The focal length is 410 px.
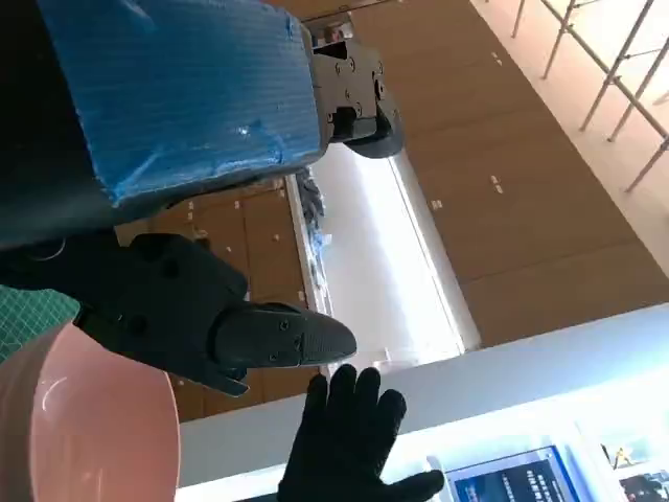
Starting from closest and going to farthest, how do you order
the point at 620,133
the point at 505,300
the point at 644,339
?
1. the point at 644,339
2. the point at 505,300
3. the point at 620,133

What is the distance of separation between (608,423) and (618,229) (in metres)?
1.24

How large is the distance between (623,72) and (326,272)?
2376 millimetres

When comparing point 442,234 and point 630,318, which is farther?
point 442,234

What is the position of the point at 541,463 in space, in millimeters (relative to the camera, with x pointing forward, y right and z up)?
(1012, 521, -524)

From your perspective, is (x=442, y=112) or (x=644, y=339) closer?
(x=644, y=339)

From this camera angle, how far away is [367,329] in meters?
2.09

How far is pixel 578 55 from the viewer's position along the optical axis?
2.96 m

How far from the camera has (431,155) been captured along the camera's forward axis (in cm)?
234.1

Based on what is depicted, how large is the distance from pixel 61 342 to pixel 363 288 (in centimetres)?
195.4

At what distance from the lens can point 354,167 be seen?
2.61m

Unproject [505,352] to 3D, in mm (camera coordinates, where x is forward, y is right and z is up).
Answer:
(1037, 438, -252)

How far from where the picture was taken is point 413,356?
198.6 centimetres

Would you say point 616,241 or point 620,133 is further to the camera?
point 620,133

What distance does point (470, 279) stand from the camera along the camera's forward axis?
192.7 centimetres

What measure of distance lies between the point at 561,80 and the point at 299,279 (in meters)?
2.47

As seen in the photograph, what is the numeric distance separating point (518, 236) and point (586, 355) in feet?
3.59

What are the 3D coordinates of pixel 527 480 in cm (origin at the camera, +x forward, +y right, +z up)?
(100.5, 48.1, -56.2)

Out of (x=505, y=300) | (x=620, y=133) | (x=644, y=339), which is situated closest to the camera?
(x=644, y=339)

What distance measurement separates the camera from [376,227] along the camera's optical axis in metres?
2.38

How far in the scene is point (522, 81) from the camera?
2521 mm

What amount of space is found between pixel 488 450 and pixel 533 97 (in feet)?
7.07

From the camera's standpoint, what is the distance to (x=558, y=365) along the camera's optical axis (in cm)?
98.0
